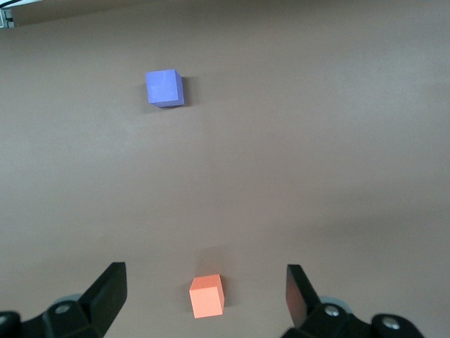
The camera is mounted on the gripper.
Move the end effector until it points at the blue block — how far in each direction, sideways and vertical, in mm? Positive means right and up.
-105, +183
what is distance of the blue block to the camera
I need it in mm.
526
